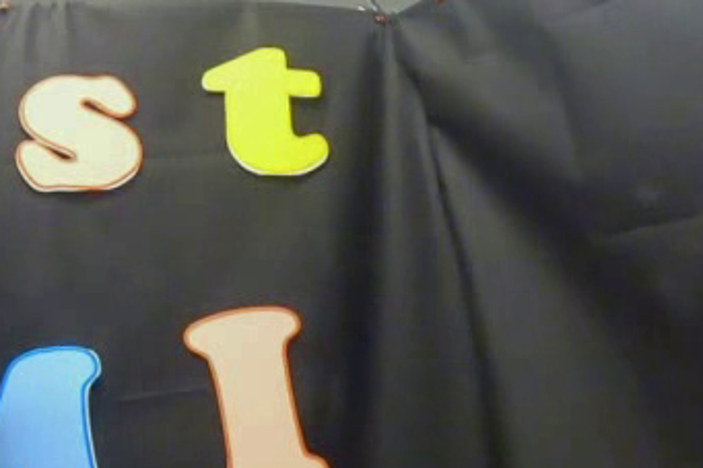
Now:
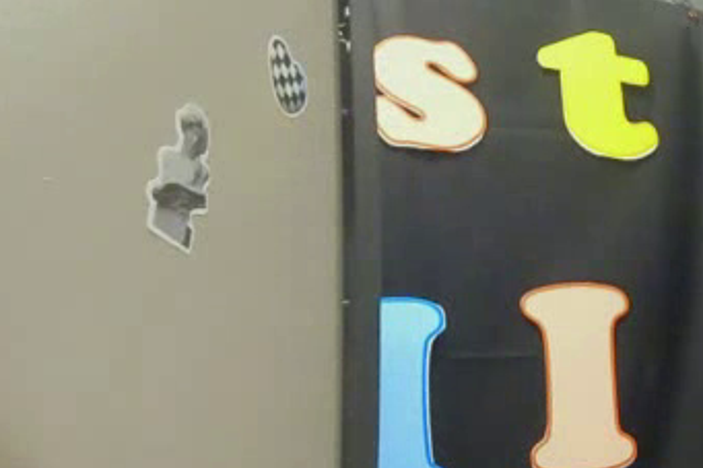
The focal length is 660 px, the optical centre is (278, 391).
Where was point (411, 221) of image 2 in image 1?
[62, 267]
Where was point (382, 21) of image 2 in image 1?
[40, 63]
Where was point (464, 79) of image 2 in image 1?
[121, 113]
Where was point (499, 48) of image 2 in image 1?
[162, 77]
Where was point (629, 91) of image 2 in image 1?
[299, 104]
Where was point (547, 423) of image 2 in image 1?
[227, 455]
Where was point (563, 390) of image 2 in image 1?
[240, 420]
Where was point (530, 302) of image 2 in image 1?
[194, 334]
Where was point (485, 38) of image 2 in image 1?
[148, 68]
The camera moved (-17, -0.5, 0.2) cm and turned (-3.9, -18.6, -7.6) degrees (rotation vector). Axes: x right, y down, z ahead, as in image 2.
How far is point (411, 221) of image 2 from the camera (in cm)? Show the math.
Match in image 1: (62, 267)
Lens distortion: too large to triangulate
Estimated depth ≈ 89.8 cm
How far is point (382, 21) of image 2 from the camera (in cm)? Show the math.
Match in image 1: (40, 63)
Lens distortion: too large to triangulate
Estimated depth ≈ 94.6 cm
